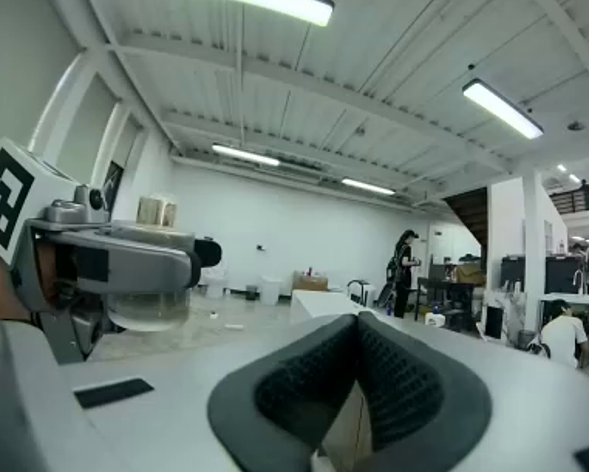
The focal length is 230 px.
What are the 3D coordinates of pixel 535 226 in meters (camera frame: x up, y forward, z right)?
(-0.011, 2.403, 3.605)

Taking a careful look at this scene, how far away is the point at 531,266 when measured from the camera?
8.041 ft

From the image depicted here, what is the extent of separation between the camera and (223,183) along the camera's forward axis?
5.454 meters

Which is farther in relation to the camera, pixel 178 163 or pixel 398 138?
pixel 178 163

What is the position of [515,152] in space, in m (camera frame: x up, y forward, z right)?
(1.266, 2.549, 3.523)

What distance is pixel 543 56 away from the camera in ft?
3.102

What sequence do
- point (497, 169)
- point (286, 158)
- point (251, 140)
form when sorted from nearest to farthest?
1. point (497, 169)
2. point (251, 140)
3. point (286, 158)

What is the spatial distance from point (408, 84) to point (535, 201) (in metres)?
2.806

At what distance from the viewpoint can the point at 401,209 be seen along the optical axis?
5685 millimetres

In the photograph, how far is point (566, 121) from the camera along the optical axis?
4.792ft

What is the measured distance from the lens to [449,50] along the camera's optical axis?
1.398 m

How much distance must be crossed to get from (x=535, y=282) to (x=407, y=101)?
10.831ft

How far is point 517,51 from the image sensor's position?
1064mm

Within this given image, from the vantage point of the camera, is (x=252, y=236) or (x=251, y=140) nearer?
(x=251, y=140)

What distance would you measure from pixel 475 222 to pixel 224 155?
6213mm

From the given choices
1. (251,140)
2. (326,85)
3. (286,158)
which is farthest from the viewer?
(286,158)

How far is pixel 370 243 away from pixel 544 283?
3907 millimetres

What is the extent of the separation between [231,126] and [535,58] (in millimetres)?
4472

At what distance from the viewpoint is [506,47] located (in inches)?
42.59

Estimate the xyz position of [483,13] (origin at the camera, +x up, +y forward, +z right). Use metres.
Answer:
(1.700, 0.910, 1.352)

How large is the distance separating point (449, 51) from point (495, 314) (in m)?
3.603

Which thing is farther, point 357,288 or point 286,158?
point 286,158

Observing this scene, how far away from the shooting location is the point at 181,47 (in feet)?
6.978
